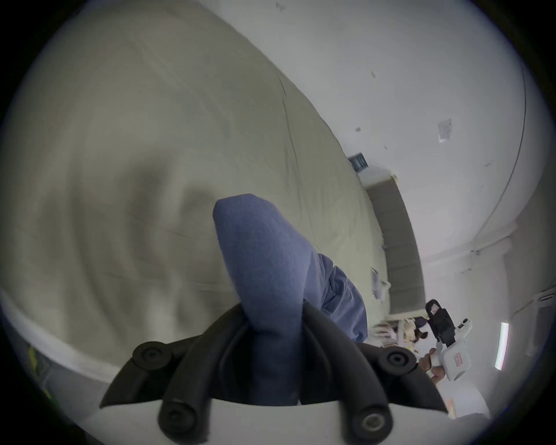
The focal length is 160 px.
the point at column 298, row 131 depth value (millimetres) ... 424
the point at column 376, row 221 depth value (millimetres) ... 1147
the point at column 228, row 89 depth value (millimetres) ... 226
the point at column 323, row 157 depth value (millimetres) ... 531
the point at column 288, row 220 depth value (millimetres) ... 264
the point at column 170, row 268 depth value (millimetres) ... 115
